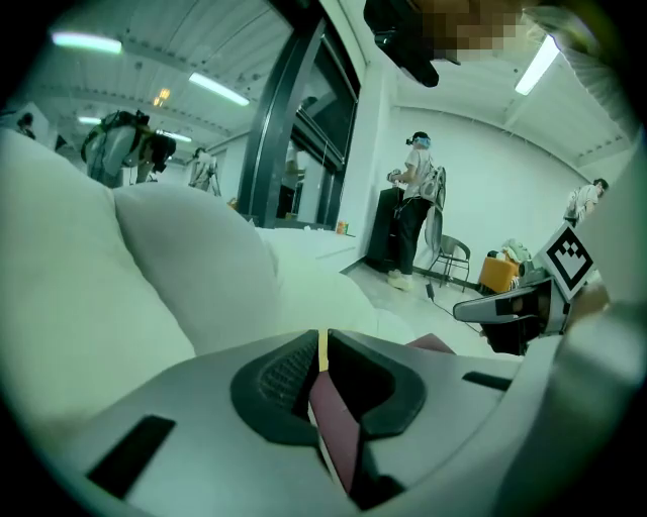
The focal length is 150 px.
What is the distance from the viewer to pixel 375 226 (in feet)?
6.673

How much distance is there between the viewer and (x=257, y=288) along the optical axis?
0.230 m

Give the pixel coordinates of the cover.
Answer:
(339, 440)

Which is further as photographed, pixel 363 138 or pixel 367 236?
pixel 367 236

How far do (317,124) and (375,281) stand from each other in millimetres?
1519

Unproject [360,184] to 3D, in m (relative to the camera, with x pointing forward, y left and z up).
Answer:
(1.420, -0.386, 0.705)

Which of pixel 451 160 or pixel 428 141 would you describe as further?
pixel 451 160

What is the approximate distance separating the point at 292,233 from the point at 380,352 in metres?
0.854

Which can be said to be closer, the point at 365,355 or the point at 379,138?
the point at 365,355

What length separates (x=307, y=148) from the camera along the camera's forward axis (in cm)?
104.2

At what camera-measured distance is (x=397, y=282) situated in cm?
144.7

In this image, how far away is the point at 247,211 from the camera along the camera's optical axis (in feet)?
2.463

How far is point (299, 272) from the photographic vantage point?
1.131ft

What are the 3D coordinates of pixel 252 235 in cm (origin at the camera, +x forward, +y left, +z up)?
(26.4, 12.7, 3.4)

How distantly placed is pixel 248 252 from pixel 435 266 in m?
2.684

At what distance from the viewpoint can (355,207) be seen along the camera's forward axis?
1480 millimetres

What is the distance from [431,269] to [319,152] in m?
2.292

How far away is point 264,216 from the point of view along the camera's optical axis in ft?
2.349
